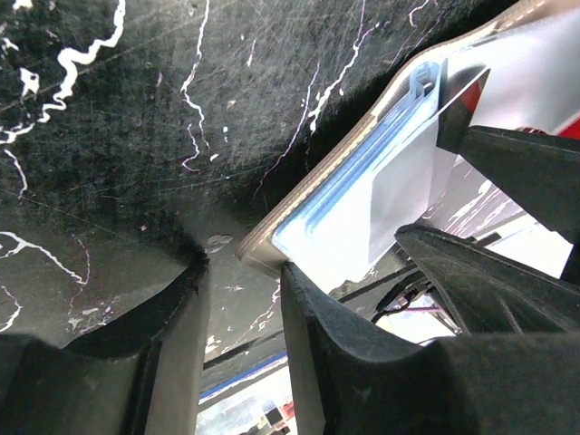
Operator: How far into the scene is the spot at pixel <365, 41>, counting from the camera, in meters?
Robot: 0.103 m
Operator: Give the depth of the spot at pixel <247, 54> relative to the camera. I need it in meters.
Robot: 0.084 m
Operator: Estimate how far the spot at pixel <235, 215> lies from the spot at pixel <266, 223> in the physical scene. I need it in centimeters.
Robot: 1.1 cm
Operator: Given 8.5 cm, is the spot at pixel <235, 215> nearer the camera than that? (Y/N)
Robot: N
